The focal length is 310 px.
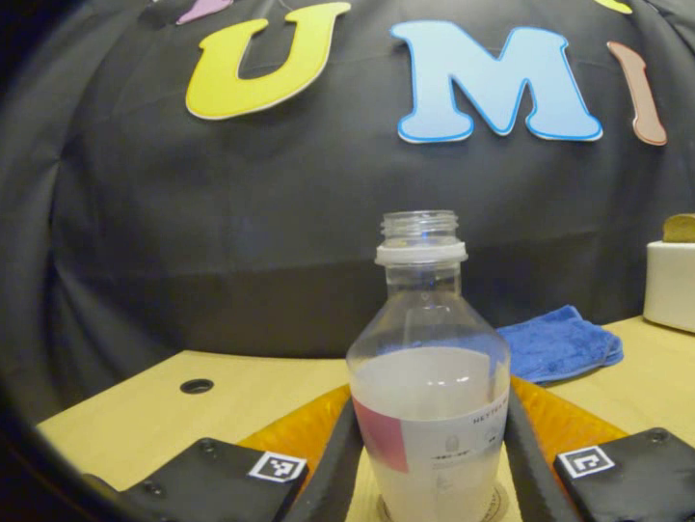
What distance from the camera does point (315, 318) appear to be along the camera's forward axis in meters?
0.496

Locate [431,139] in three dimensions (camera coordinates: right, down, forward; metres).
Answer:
(0.118, -0.207, 0.414)

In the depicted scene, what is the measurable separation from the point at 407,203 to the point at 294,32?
46.8cm

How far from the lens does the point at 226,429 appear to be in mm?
328

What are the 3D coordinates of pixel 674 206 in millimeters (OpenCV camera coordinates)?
(650, -118, 348)

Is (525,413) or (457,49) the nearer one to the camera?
(525,413)

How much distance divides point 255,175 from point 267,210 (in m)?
0.071

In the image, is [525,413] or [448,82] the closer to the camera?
[525,413]

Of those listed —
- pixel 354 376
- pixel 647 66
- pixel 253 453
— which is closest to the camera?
pixel 253 453

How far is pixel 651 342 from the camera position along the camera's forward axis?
31.2cm

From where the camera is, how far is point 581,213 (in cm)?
38.5

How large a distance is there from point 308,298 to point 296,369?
15.6 cm

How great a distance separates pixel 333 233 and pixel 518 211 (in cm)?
28.4

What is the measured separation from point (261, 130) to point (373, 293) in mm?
356

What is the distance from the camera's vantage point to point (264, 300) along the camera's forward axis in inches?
19.87

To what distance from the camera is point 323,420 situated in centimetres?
10.6

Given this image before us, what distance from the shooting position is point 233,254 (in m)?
0.496

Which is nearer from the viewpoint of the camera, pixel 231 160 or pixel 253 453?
pixel 253 453

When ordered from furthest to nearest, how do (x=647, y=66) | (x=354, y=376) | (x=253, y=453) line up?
(x=647, y=66), (x=354, y=376), (x=253, y=453)

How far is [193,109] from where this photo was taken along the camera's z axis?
488 millimetres

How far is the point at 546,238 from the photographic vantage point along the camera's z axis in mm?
404

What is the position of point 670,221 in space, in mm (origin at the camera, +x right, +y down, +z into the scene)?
(533, -69, 298)

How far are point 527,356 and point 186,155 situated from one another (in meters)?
0.694
